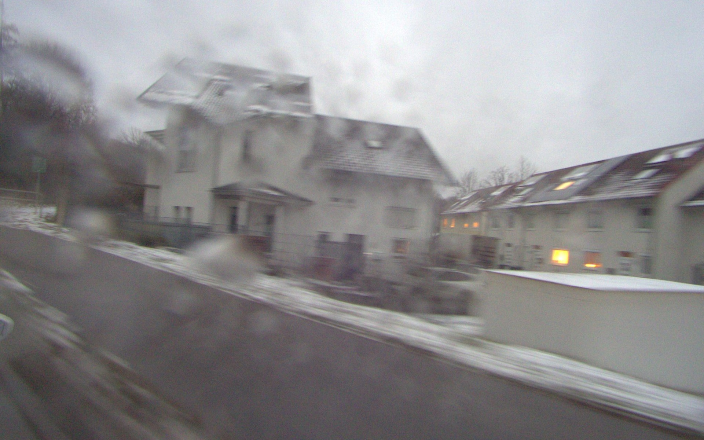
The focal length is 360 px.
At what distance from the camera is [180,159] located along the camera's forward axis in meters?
18.5

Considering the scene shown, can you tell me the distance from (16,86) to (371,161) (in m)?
26.1

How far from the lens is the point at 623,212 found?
23.1 meters

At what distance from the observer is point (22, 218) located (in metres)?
15.9

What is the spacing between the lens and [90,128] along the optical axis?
43310 mm

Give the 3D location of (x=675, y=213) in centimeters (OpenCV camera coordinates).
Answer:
(1864, -94, 2095)

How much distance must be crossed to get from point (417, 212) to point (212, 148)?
10.9 metres

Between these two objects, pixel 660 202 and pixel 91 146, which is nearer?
pixel 660 202

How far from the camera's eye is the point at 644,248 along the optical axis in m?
21.7

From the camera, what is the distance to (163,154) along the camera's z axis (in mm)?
19072

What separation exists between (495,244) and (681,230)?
12769 millimetres

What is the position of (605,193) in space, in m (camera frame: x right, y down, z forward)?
(17.05, -2.37, 24.48)

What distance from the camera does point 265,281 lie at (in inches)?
312

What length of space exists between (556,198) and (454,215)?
955 inches

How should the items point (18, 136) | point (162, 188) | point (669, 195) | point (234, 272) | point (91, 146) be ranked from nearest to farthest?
point (234, 272), point (162, 188), point (669, 195), point (18, 136), point (91, 146)

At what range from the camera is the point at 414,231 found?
19812 millimetres

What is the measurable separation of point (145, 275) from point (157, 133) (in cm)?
1684

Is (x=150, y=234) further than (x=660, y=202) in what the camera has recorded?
No

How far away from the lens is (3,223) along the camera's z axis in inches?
578

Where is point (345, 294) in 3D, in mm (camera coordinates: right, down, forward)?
(-320, 2617, 15276)

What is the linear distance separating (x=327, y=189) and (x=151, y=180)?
1064 centimetres

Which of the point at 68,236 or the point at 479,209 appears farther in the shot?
the point at 479,209

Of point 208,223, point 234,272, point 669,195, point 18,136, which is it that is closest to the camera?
point 234,272
